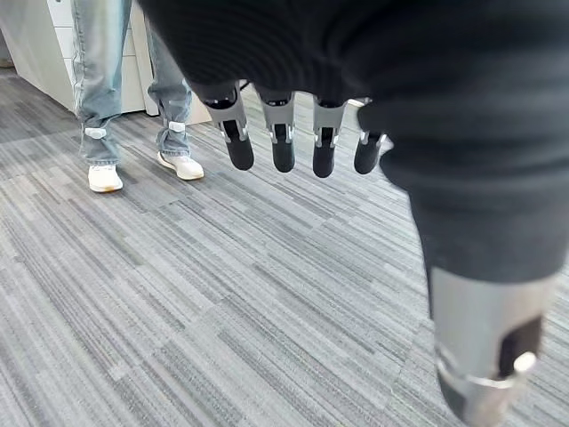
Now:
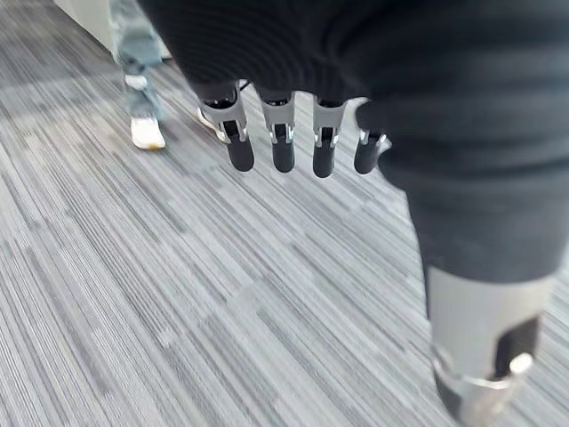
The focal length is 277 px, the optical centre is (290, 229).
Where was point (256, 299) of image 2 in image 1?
[217, 321]
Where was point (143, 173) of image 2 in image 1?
[99, 214]
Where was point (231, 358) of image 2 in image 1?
[190, 385]
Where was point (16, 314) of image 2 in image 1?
out of view
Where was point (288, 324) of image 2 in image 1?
[251, 341]
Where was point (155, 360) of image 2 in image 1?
[105, 397]
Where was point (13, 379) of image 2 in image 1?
out of view
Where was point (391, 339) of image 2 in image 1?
[359, 343]
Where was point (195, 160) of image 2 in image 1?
[153, 198]
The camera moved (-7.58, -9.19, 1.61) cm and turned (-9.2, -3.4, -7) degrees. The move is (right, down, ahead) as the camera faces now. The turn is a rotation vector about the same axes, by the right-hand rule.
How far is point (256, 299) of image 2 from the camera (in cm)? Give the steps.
Same point in image 1: (217, 321)
Lens distortion: small
Corrected for the turn = (217, 321) rotated by (9.2, 3.4, 7) degrees = (229, 265)
Disparity in y = 265 - 299 = -34 px
Pixels from centre = 265 - 229 = 36 px
Depth = (focal length * move down - pixels from centre * move ahead) / disparity = (277 * (-9.19) - 36 * 1.61) / (-34) = (-2545.63 - 57.96) / (-34) = -2603.59 / (-34) = 76.6 cm
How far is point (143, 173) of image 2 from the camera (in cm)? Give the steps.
Same point in image 1: (99, 214)
Lens distortion: small
Corrected for the turn = (99, 214) rotated by (9.2, 3.4, 7) degrees = (123, 148)
Disparity in y = 148 - 173 = -25 px
Pixels from centre = 148 - 229 = -81 px
Depth = (focal length * move down - pixels from centre * move ahead) / disparity = (277 * (-9.19) - (-81) * 1.61) / (-25) = (-2545.63 - (-130.41)) / (-25) = -2415.22 / (-25) = 96.6 cm
